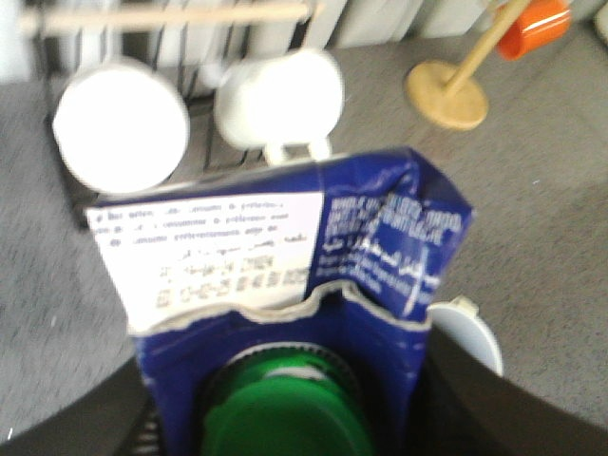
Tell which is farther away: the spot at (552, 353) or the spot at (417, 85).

the spot at (417, 85)

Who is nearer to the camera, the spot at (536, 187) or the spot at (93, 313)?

the spot at (93, 313)

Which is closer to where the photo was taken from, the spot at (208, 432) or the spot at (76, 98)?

the spot at (208, 432)

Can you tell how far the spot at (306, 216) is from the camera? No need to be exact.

around 0.07m

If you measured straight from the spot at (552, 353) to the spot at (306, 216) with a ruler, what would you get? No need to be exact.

around 0.54m

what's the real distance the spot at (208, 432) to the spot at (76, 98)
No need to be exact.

around 0.30m

